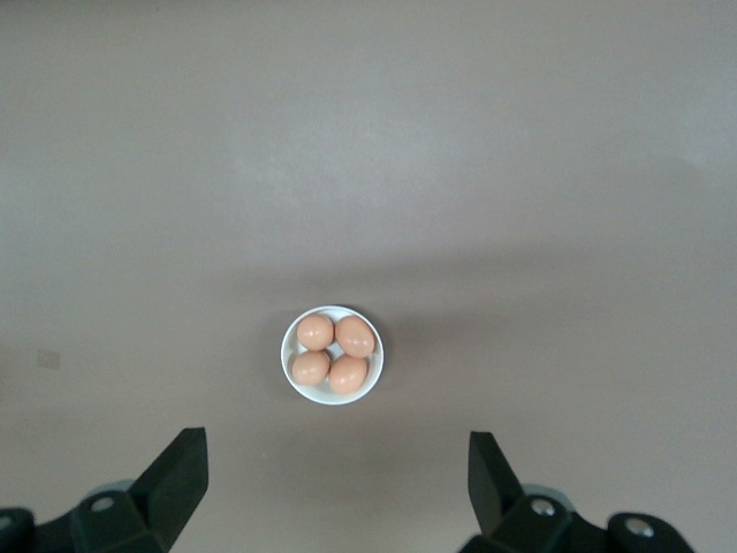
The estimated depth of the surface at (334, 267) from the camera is 55 centimetres.
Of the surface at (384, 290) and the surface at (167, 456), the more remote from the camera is the surface at (384, 290).
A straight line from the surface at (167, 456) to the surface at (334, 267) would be 42 centimetres long.
